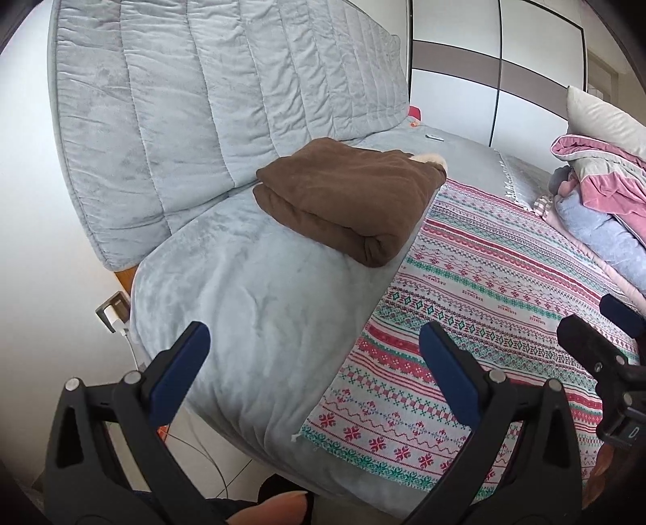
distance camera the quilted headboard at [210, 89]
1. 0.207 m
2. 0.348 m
2
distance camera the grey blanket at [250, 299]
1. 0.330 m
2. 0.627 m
1
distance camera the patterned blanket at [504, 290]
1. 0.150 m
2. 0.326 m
2
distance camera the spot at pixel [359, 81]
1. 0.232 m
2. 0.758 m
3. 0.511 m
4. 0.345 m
2
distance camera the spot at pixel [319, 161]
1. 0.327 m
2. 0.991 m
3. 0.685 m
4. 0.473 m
4
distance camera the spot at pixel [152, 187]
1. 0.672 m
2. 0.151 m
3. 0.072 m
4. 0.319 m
4
